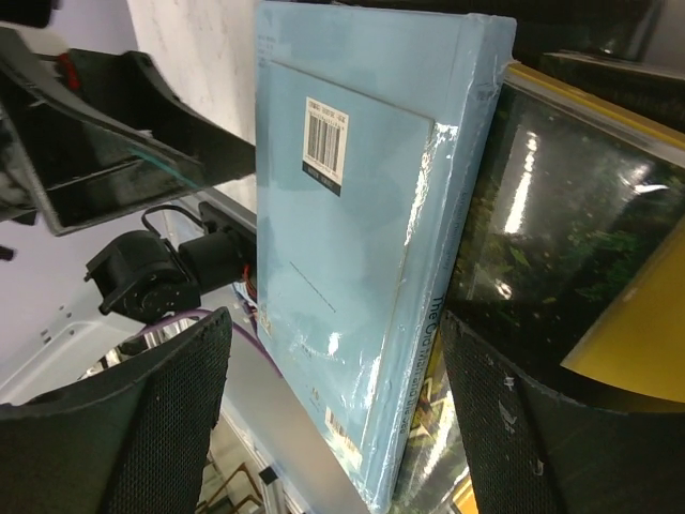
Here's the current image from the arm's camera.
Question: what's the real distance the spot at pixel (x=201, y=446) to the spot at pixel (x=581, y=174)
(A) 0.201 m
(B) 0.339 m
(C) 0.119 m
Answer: C

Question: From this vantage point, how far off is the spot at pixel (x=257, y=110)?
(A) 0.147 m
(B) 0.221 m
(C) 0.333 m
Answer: B

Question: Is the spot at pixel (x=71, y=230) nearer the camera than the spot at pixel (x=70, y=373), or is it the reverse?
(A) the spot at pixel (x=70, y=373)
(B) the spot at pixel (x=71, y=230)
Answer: B

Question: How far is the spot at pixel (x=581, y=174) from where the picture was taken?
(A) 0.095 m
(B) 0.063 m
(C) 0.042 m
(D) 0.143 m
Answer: A

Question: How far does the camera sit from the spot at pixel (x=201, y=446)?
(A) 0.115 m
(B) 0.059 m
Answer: A

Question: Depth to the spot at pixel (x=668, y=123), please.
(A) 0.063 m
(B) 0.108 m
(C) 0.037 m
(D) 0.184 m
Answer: B

